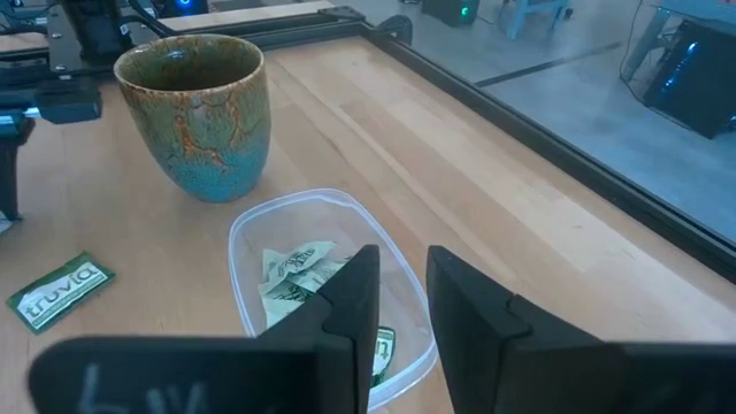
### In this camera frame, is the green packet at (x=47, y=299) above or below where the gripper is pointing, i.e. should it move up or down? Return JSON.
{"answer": "down"}

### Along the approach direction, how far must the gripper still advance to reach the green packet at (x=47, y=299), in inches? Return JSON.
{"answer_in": 4.3}

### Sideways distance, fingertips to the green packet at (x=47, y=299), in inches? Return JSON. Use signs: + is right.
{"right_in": -8.8}

